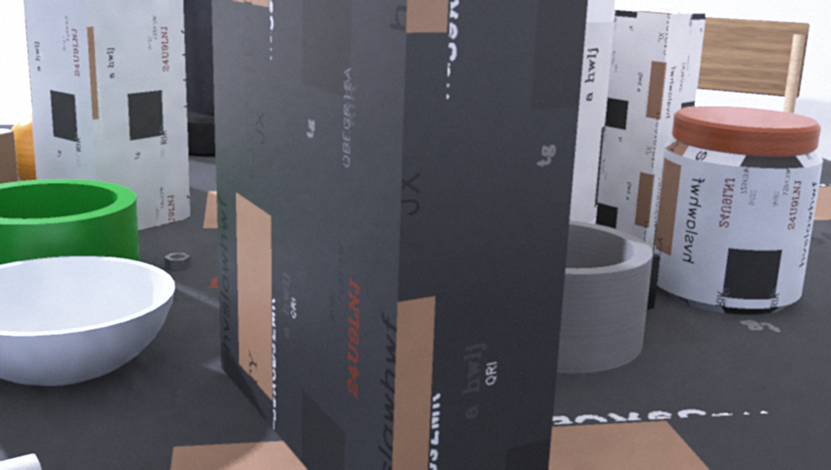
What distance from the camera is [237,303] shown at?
39.7 centimetres

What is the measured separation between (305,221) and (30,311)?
196 millimetres

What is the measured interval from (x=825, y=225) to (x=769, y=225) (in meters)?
0.235

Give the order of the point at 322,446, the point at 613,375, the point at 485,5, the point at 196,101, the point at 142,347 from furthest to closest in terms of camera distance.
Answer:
1. the point at 196,101
2. the point at 613,375
3. the point at 142,347
4. the point at 322,446
5. the point at 485,5

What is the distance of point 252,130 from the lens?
35.9 centimetres

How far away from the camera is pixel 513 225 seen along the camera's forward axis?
0.283 m

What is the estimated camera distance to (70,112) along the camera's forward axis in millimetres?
595

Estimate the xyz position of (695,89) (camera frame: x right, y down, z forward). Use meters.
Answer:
(0.176, -0.092, 0.604)

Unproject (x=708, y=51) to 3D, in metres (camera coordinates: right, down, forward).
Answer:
(0.760, -0.477, 2.486)

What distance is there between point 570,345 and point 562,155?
0.168 meters

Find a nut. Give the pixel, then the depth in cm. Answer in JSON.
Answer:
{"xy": [177, 261], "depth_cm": 55.3}

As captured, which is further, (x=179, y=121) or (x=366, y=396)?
(x=179, y=121)

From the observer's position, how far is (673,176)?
0.520 metres

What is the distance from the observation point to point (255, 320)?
1.246 ft

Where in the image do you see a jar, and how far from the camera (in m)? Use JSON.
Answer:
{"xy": [737, 208], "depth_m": 0.497}

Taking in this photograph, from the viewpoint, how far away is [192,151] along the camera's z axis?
0.847m

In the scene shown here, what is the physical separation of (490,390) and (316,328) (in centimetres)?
6.6

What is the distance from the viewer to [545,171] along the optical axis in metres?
0.284

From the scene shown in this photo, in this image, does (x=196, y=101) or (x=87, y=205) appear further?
(x=196, y=101)
